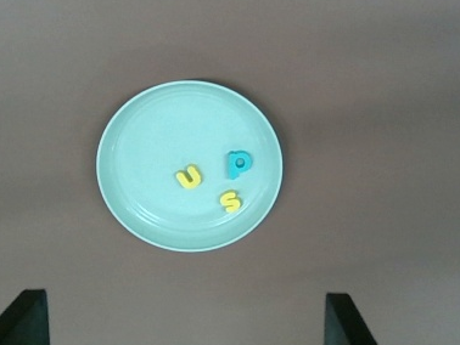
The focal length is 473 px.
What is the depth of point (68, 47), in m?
0.481
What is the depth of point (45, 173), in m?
0.527
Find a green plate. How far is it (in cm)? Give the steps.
Location: (144, 152)
Opposite edges: (96, 166), (282, 166)
Size in the image = 282 - 96 = 186 px
Real size: about 19.8 cm
Distance from the camera = focal length * real size / size in the image = 473 * 19.8 / 186 = 50.4 cm
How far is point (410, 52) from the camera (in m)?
0.489
